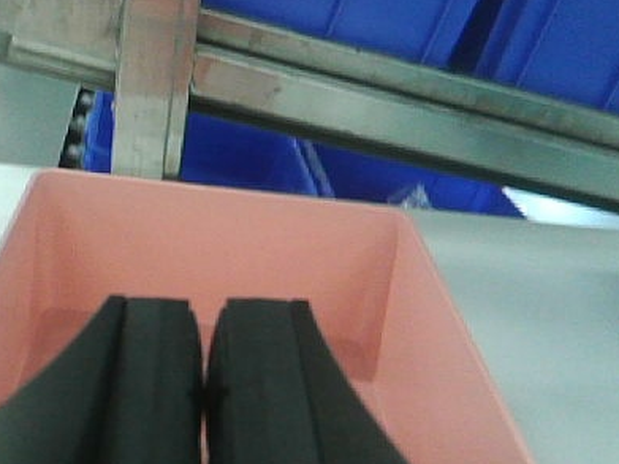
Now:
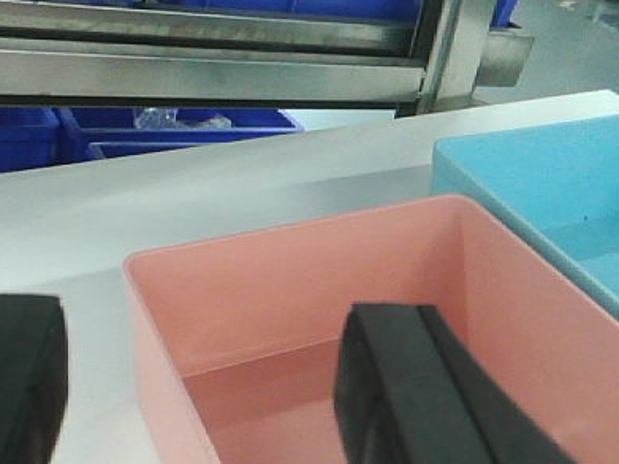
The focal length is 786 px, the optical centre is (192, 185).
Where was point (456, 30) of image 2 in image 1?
out of view
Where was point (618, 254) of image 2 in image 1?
out of view
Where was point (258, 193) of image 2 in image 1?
[539, 272]
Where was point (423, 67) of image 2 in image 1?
out of view
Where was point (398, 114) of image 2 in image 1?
out of view
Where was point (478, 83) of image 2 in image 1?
out of view
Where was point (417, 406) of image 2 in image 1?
on the gripper
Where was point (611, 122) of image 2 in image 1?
out of view
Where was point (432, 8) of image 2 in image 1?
out of view
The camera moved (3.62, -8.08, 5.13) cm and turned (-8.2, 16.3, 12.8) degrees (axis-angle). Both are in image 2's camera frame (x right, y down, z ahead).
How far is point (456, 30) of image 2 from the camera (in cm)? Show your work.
Same point in image 1: out of view, so can't triangulate
Depth by eye ≈ 78.1 cm
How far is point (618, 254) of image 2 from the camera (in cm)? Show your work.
Same point in image 1: out of view, so can't triangulate
Depth by eye ≈ 65.1 cm
